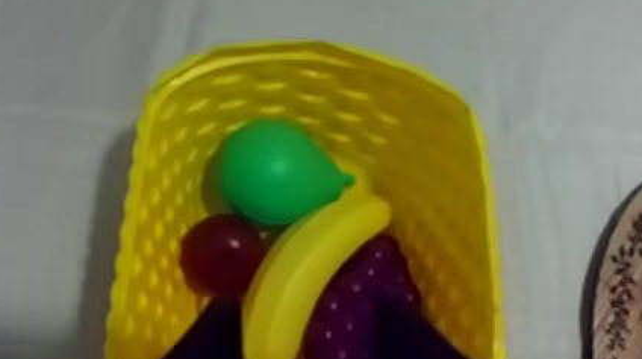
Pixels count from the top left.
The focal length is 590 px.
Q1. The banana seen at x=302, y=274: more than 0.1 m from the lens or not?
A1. Yes.

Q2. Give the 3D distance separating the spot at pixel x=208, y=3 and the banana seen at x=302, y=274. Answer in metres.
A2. 0.279 m.

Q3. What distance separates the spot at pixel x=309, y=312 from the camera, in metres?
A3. 0.320 m.

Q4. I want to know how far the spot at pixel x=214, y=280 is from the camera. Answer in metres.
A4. 0.350 m.

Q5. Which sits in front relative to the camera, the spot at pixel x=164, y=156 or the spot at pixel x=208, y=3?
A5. The spot at pixel x=164, y=156.

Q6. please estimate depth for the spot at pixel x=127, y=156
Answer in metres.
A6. 0.424 m.

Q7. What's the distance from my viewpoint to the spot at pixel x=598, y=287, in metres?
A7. 0.370 m.

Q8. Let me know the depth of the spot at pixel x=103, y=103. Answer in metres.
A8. 0.441 m.

